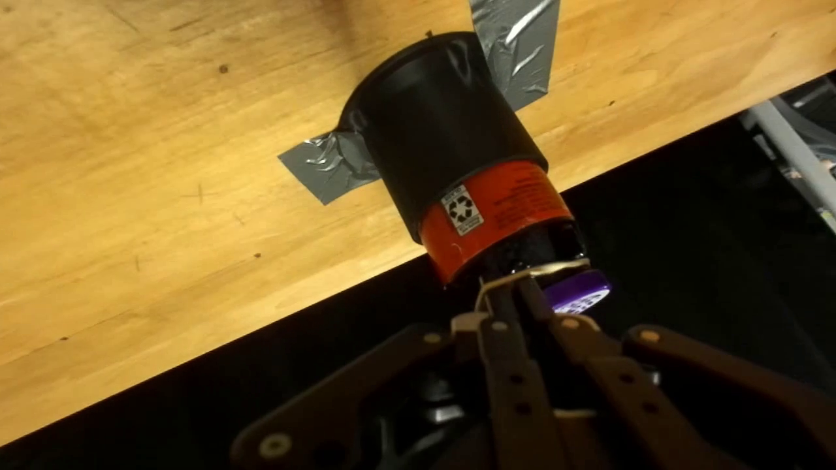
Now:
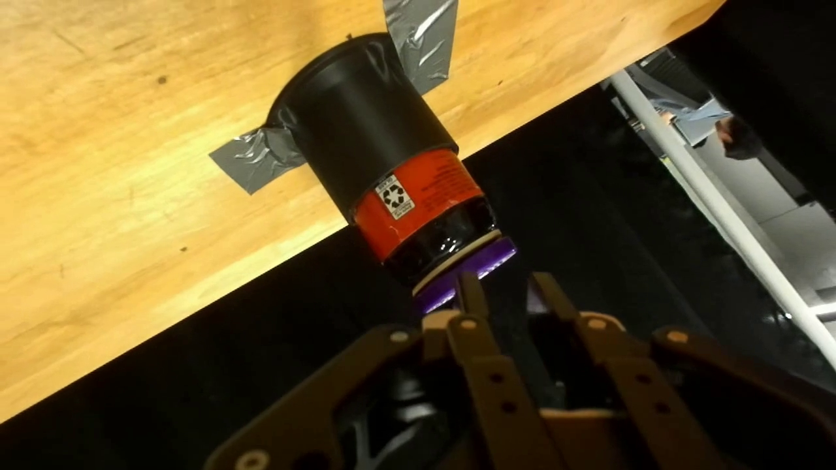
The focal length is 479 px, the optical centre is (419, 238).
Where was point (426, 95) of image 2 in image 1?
[520, 111]
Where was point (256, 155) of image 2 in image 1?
[328, 162]
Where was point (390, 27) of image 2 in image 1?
[477, 25]
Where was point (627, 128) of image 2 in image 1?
[775, 173]
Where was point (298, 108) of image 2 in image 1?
[370, 110]
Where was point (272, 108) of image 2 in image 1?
[344, 110]
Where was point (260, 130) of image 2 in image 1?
[331, 135]
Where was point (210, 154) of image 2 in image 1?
[279, 156]
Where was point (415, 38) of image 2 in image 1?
[507, 40]
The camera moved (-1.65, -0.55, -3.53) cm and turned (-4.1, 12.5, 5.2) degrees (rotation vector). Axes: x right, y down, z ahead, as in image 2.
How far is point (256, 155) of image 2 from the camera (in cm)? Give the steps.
Same point in image 1: (328, 162)
Lens distortion: small
Corrected for the turn = (328, 162) rotated by (4.1, -12.5, -5.2) degrees = (202, 134)
Shift in x = 202 - 256 = -54 px
Pixels from centre = 202 - 419 = -217 px
Depth = (focal length * move right - pixels from centre * move ahead) / shift = (479 * (-1.65) - (-217) * (-3.53)) / (-54) = (-790.35 - 766.01) / (-54) = -1556.36 / (-54) = 28.8 cm
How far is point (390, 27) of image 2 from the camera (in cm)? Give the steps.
Same point in image 1: (477, 25)
Lens distortion: small
Corrected for the turn = (477, 25) rotated by (4.1, -12.5, -5.2) degrees = (350, -18)
Shift in y = -18 - 27 = -45 px
Pixels from centre = -18 - 238 = -256 px
Depth = (focal length * move down - pixels from centre * move ahead) / shift = (479 * (-0.55) - (-256) * (-3.53)) / (-45) = (-263.45 - 903.68) / (-45) = -1167.13 / (-45) = 25.9 cm
